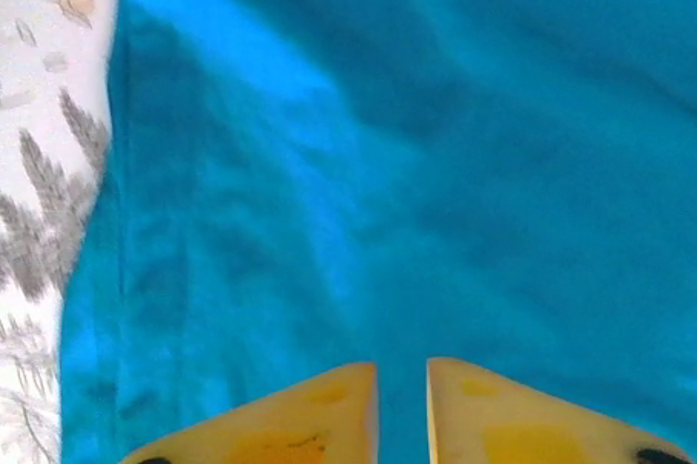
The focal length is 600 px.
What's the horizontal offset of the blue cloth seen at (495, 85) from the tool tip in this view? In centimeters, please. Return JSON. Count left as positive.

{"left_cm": -3.6}

